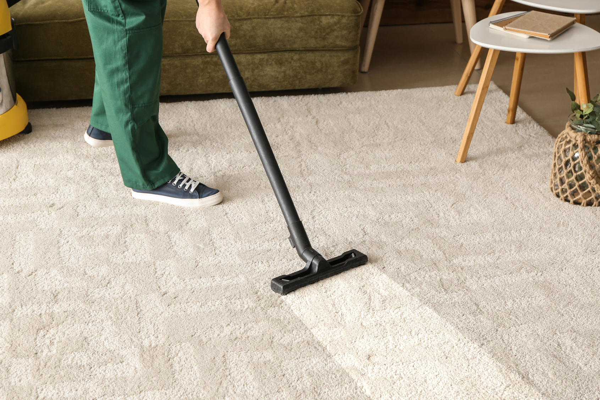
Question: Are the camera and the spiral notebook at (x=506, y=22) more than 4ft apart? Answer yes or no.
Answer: yes

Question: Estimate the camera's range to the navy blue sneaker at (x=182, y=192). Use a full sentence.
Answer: Looking through the camera, the navy blue sneaker at (x=182, y=192) is about 8.2ft away.

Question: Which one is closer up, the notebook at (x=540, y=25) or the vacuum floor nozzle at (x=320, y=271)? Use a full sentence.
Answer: Between the notebook at (x=540, y=25) and the vacuum floor nozzle at (x=320, y=271), the one more in the foreground is the vacuum floor nozzle.

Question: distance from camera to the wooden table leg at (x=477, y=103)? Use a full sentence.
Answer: From where the picture was taken, the wooden table leg at (x=477, y=103) is about 8.8ft away.

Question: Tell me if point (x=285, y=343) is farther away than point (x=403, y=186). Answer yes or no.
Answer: no

